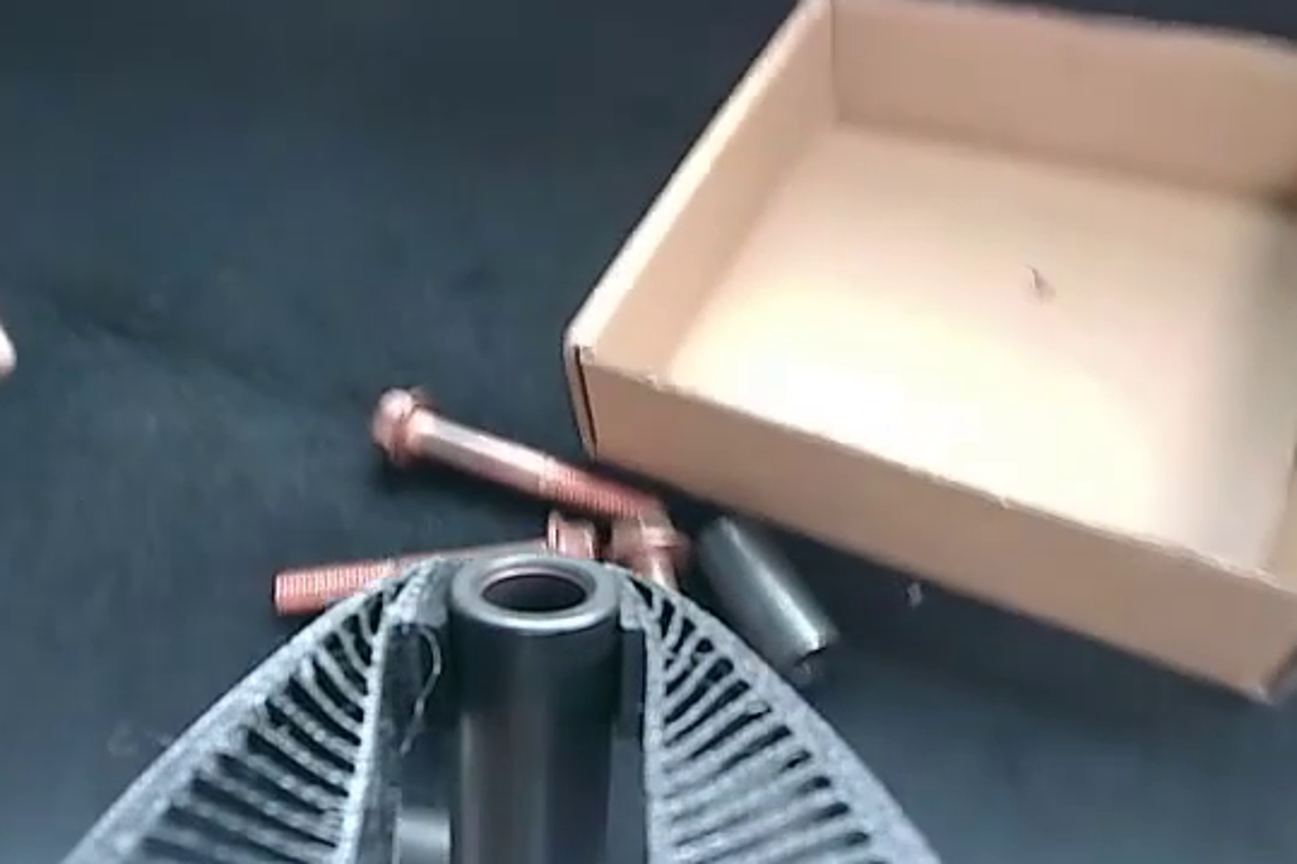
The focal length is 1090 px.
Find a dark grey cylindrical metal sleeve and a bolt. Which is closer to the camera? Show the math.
Dark grey cylindrical metal sleeve: pixel (532, 617), depth ≈ 11.5 cm
Bolt: pixel (643, 545), depth ≈ 23.4 cm
Depths: 11.5 < 23.4
Answer: dark grey cylindrical metal sleeve
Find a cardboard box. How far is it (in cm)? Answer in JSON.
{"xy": [966, 309], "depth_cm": 27.5}
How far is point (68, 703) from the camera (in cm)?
25.4
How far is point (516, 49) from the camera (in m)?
0.371
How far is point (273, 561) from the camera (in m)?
0.267
